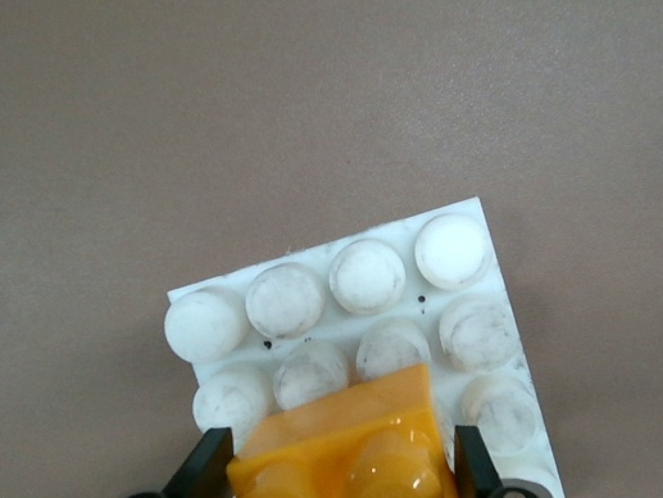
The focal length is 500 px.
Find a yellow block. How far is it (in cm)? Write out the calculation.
Location: (344, 463)
Edges: (238, 497), (443, 451)
Size in the image = sqrt((443 - 238)**2 + (497 - 451)**2) = 210 px
True size ~ 5.5 cm
Depth = focal length * true size / size in the image = 500 * 5.5 / 210 = 13.1 cm
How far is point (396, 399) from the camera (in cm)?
14.7
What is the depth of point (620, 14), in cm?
17.7
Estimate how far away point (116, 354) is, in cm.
20.2
